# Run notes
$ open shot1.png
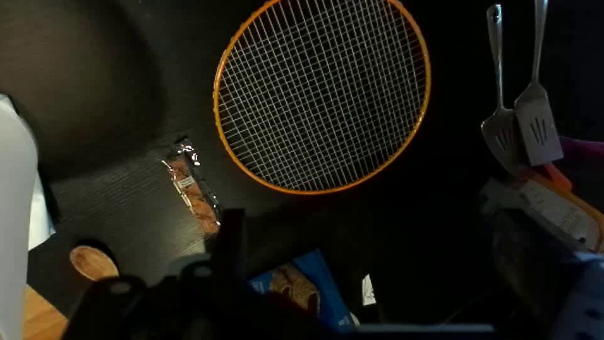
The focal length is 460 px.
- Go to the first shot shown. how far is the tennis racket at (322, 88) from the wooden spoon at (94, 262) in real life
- 0.398 meters.
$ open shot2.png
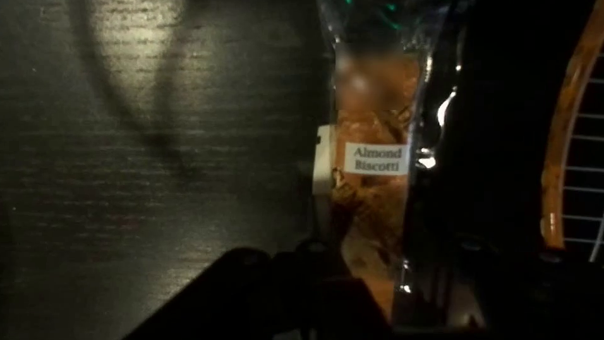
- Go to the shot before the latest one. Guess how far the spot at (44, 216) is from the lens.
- 0.568 meters.
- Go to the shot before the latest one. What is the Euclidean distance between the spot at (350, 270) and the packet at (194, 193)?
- 0.308 meters.
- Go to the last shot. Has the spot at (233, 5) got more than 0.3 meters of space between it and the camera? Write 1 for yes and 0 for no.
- 0
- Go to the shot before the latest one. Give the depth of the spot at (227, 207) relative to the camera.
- 0.665 meters.
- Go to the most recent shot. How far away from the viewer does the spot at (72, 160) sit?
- 0.175 meters.
